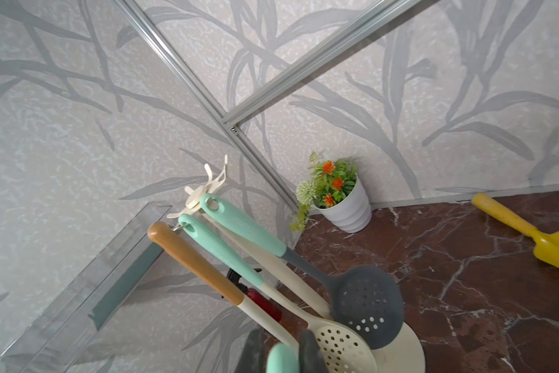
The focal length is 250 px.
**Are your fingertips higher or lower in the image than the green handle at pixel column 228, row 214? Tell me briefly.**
In the image, the fingertips appear lower than the green handle at pixel column 228, row 214.

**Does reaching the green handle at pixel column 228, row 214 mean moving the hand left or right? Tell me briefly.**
Left!

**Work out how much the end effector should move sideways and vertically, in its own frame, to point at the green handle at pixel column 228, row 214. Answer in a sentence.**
The gripper should go 4.9 cm to the left and 3.3 cm down.

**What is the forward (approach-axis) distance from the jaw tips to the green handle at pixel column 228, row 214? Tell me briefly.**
14.4 cm or so.

